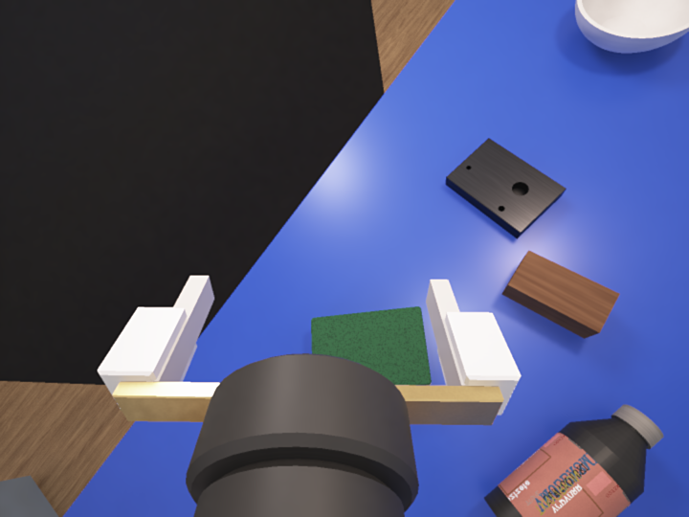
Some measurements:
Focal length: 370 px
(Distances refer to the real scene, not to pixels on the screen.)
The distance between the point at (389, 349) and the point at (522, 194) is 22.2 cm.
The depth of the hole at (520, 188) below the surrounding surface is 1.2 cm.
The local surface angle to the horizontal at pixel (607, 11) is 34 degrees.
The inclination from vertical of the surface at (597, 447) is 62 degrees.
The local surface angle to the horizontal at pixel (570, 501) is 5 degrees.
